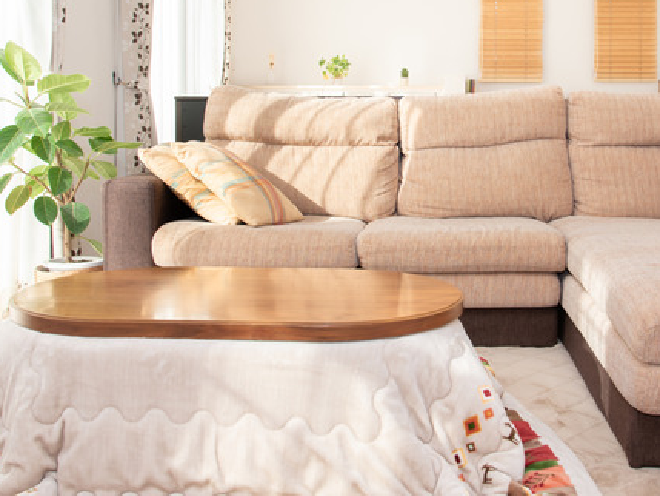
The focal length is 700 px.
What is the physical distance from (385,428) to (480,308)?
1.38 metres

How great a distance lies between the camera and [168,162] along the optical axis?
10.2 ft

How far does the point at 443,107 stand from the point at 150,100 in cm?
222

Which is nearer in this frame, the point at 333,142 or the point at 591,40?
the point at 333,142

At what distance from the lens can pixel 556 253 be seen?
269 cm

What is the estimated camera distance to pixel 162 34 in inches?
208

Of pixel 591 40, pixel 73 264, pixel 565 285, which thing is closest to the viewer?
pixel 565 285

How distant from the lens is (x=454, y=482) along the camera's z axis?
156 centimetres

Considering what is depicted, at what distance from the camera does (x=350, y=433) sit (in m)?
1.59

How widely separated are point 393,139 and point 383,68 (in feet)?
10.9

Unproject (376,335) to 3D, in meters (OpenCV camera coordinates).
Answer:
(0.11, 0.20, 1.62)

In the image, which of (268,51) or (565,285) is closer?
(565,285)

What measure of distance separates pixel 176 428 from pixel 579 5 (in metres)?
5.94

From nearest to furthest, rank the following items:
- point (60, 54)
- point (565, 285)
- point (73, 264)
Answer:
point (565, 285)
point (73, 264)
point (60, 54)

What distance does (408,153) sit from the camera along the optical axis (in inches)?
136

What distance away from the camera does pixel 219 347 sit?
5.45ft

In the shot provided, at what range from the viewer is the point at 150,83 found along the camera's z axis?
4786 millimetres

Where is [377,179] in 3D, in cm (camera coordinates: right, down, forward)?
(24, -33, 338)

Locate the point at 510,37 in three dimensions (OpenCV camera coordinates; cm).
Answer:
(168, -197, 633)

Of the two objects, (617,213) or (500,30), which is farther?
(500,30)

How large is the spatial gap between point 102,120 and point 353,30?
2.85 meters

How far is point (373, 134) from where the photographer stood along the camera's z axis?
346 centimetres

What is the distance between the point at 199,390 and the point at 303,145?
204 centimetres
